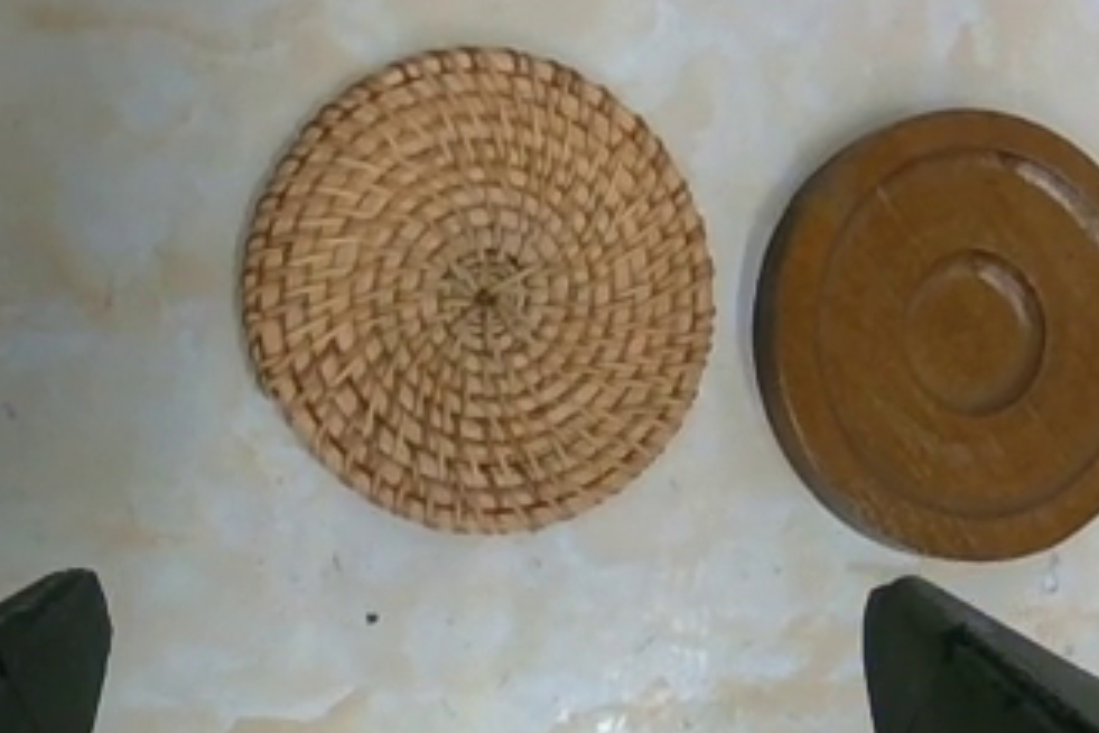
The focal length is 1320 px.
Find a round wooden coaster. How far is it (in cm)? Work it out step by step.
Position in the image: (966, 321)
Edge pixels: (962, 112), (962, 556)
Size in the image = 556 - 112 = 444 px
Physical size: about 10.6 cm
Distance from the camera = focal length * physical size / size in the image = 1320 * 10.6 / 444 = 31.5 cm
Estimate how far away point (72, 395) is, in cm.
27.3
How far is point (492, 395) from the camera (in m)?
0.290
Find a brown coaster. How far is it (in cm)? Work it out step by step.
Position in the image: (478, 274)
Edge pixels: (340, 96), (623, 485)
Size in the image = sqrt((623 - 340)^2 + (485 - 96)^2) = 481 px
Physical size: about 10.6 cm
Distance from the camera = focal length * physical size / size in the image = 1320 * 10.6 / 481 = 29.1 cm
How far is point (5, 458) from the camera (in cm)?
26.9
